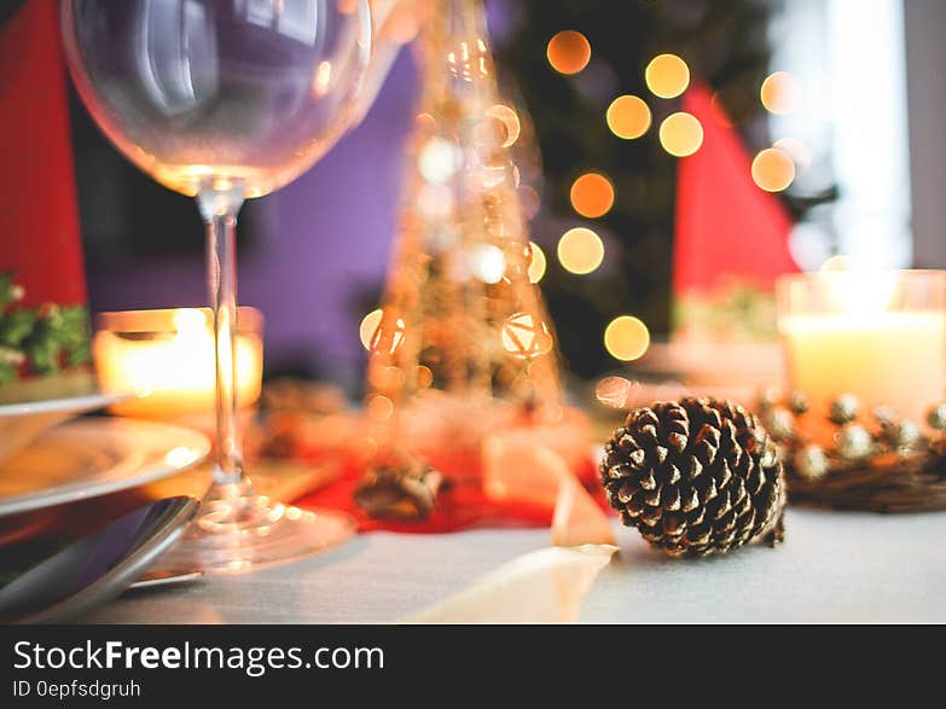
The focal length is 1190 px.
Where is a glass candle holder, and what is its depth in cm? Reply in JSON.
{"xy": [868, 337], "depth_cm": 45.7}
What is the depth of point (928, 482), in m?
0.42
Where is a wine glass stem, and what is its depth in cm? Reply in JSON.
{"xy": [222, 325], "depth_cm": 39.4}
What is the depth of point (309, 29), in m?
0.37
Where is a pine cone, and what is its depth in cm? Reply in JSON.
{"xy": [696, 477], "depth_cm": 35.6}
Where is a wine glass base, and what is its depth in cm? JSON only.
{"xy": [251, 533], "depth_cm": 38.1}
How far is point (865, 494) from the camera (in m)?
0.42
